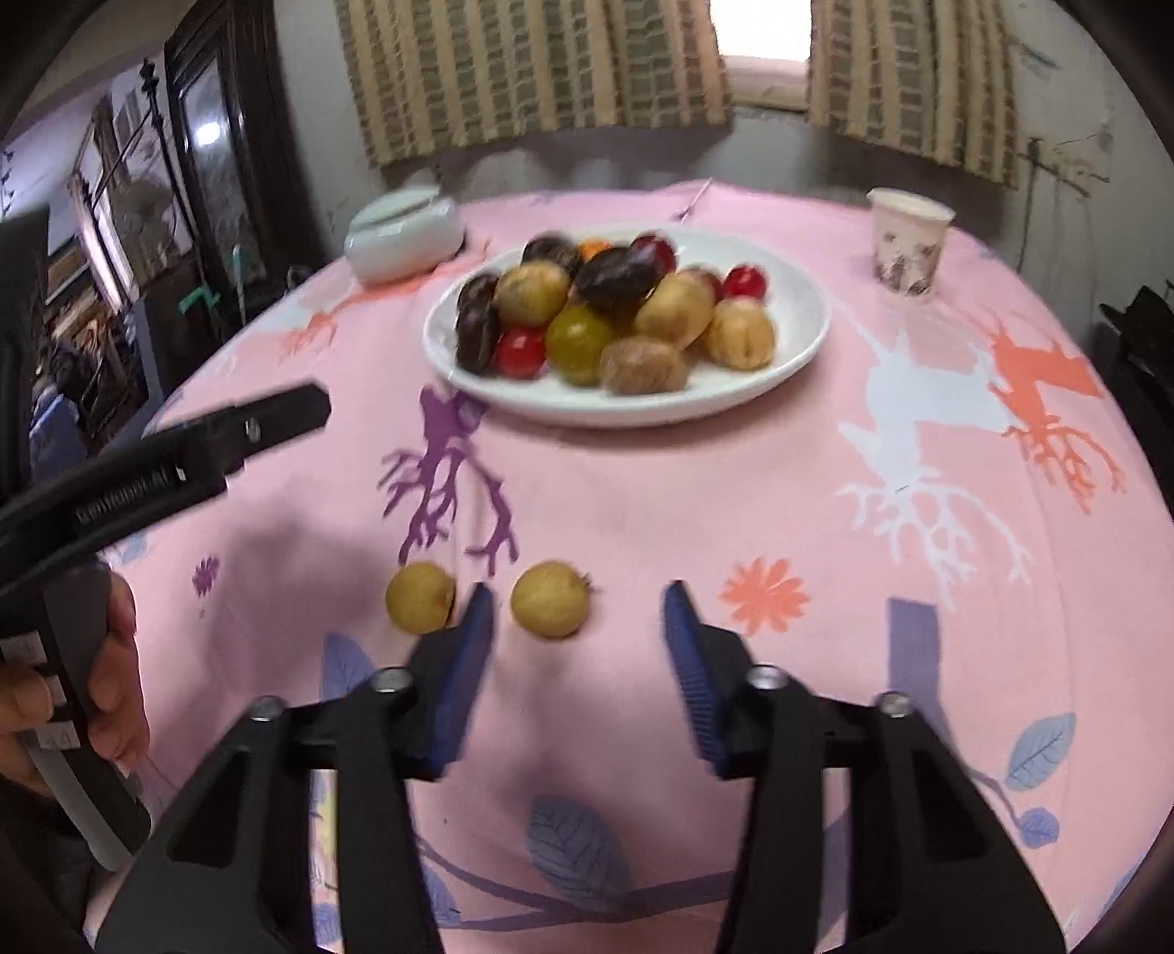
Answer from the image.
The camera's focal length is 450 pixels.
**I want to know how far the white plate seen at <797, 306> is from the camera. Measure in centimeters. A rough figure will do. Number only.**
25

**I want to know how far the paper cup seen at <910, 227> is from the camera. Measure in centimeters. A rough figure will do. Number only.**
22

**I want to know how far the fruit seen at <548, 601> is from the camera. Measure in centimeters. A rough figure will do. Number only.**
14

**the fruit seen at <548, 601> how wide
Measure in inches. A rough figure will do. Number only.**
1

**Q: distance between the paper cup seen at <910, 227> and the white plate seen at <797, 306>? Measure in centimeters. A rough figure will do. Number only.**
13

